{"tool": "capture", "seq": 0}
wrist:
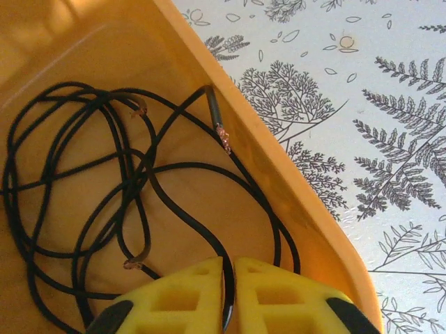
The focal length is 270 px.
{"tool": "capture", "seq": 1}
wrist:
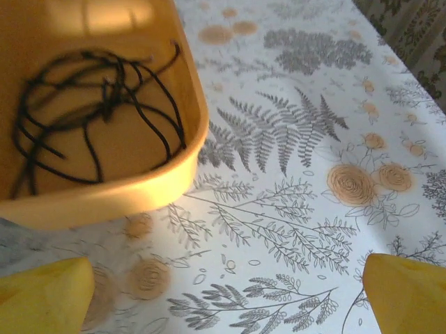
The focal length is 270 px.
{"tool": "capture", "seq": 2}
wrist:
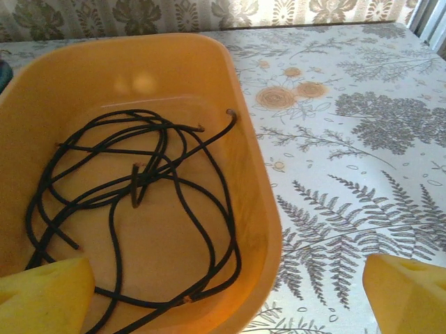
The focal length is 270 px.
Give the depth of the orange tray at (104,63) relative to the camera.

Roughly 0.247 meters.

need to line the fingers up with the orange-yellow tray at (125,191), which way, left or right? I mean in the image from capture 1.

Left, judging by the image.

